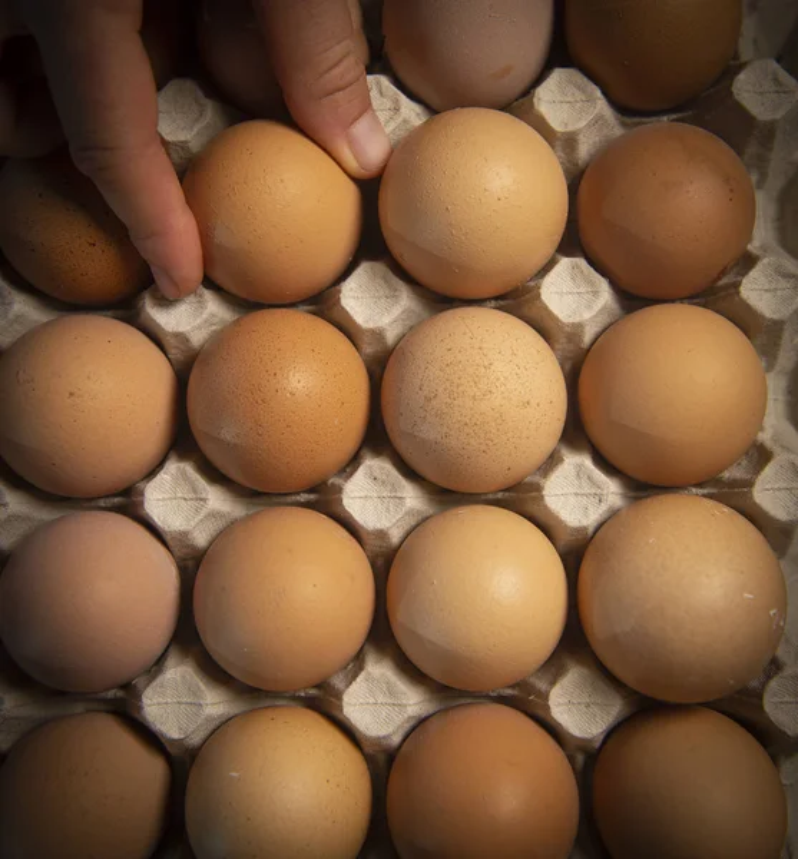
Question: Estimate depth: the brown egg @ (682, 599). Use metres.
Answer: 0.256 metres

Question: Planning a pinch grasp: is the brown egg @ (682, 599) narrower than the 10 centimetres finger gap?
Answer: Yes

